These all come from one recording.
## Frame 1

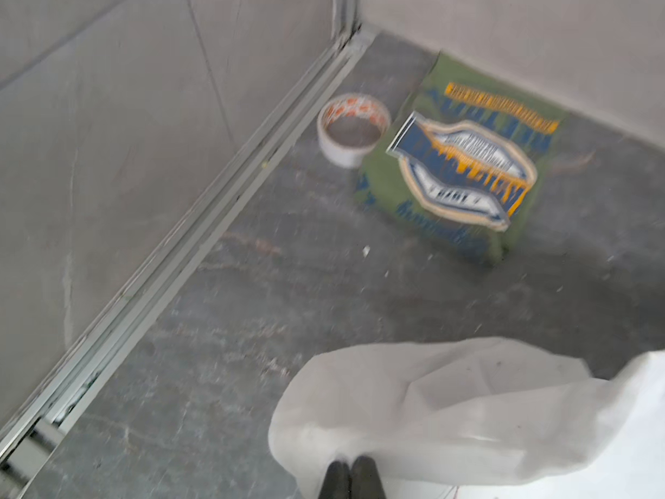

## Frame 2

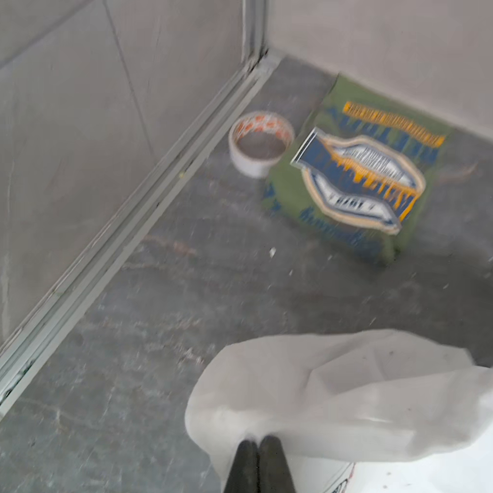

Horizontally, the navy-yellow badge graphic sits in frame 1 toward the right.
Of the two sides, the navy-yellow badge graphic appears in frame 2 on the right.
